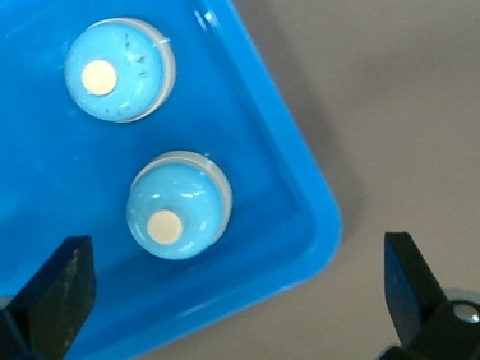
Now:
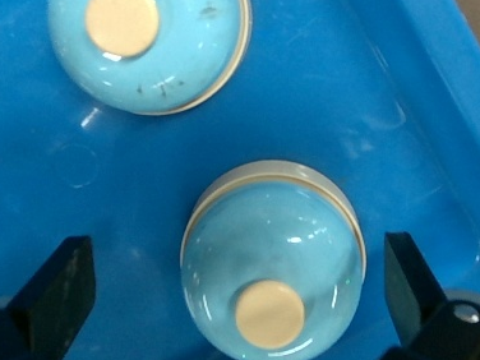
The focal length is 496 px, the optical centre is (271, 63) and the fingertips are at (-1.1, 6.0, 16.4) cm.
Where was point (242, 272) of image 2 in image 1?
[154, 206]
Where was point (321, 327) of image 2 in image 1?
[195, 238]
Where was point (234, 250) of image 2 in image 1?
[151, 195]
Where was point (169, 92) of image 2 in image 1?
[122, 112]
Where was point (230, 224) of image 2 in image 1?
[152, 182]
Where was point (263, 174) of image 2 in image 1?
[174, 157]
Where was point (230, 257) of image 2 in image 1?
[149, 198]
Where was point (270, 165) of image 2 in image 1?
[180, 153]
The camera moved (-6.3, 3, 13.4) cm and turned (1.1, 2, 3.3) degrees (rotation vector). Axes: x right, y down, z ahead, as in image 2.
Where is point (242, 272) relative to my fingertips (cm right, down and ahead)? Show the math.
Match in image 1: (154, 206)
Lens distortion: small
Without the rotation = (154, 206) rotated by (-1.1, -2, -3.3) degrees = (144, 225)
Parallax in x = 144 - 242 = -98 px
Pixels from centre = 144 - 271 = -127 px
Depth = (focal length * move right - pixels from centre * move ahead) / parallax = (496 * (-6.3) - (-127) * 13.4) / (-98) = (-3124.8 - (-1701.8)) / (-98) = -1423 / (-98) = 14.5 cm
Right of the camera = (x - centre x) * depth / focal length = (242 - 271) * 14.5 / 496 = -0.8 cm
Down from the camera = (y - centre y) * depth / focal length = (272 - 63) * 14.5 / 496 = 6.1 cm
Offset = (right, down, depth) - fingertips = (-0.8, 6.1, 14.5) - (-1.1, 6.0, 16.4) = (0.3, 0.1, -1.9) cm
Is that point where the fingertips would close? yes
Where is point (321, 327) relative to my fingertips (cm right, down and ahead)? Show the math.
Match in image 1: (195, 238)
Lens distortion: small
Without the rotation = (195, 238) rotated by (-1.1, -2, -3.3) degrees = (187, 254)
Parallax in x = 187 - 321 = -134 px
Pixels from centre = 187 - 271 = -84 px
Depth = (focal length * move right - pixels from centre * move ahead) / parallax = (496 * (-6.3) - (-84) * 13.4) / (-134) = (-3124.8 - (-1125.6)) / (-134) = -1999.2 / (-134) = 14.9 cm
Right of the camera = (x - centre x) * depth / focal length = (321 - 271) * 14.9 / 496 = 1.5 cm
Down from the camera = (y - centre y) * depth / focal length = (327 - 63) * 14.9 / 496 = 7.9 cm
Offset = (right, down, depth) - fingertips = (1.5, 7.9, 14.9) - (-1.1, 6.0, 16.4) = (2.6, 1.9, -1.5) cm
Is that point where the fingertips would close? no
